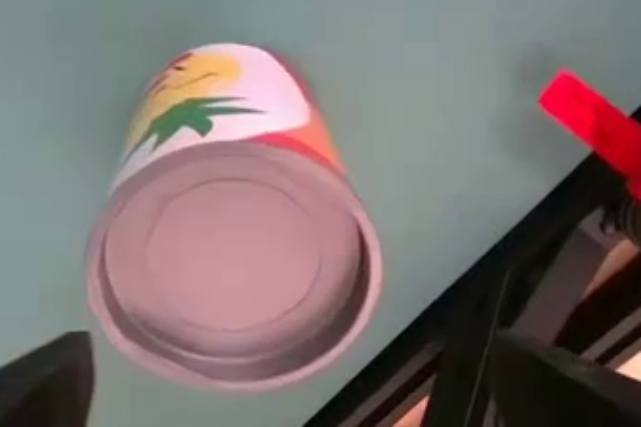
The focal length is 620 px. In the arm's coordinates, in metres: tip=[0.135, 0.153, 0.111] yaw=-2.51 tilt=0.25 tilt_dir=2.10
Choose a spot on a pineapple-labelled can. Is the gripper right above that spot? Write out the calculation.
Pineapple-labelled can: at (227, 223)
Spot straight below the gripper: (300, 225)
Gap right in the image ~ -0.018 m
Gap up in the image ~ -0.001 m
Image right, in the arm's axes = (cos(yaw), sin(yaw)) = (cos(-2.51), sin(-2.51)) = (-0.807, -0.590)
Image up, in the arm's axes = (-sin(yaw), cos(yaw)) = (0.590, -0.807)
Move = gap right * image right + gap up * image up = -0.018 * (-0.807, -0.590) + (-0.001) * (0.590, -0.807) = (0.014, 0.011) m
Goal = tip + move = (0.135, 0.153) + (0.014, 0.011) = (0.149, 0.164) m
Length of the move = sqrt(0.014**2 + 0.011**2) = 0.018 m
Lined up (within 0.02 m)? 0.018 < 0.02, so yes
